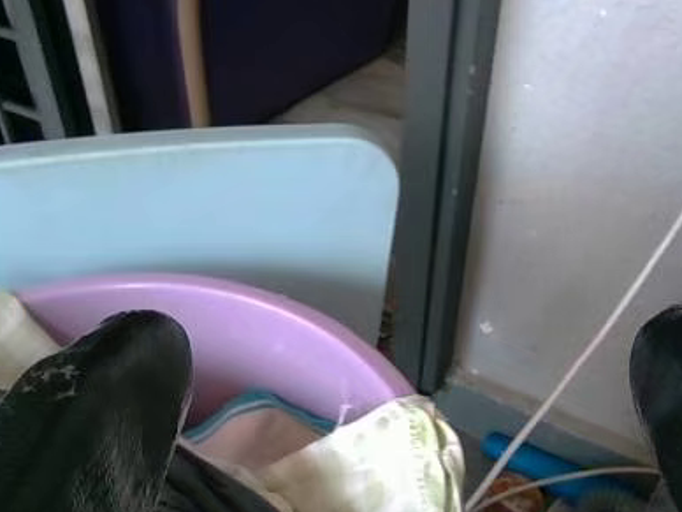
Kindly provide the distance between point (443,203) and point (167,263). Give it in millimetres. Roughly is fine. 501 mm
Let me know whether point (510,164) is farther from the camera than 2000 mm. no
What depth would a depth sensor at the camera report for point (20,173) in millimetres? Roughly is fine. 425 mm
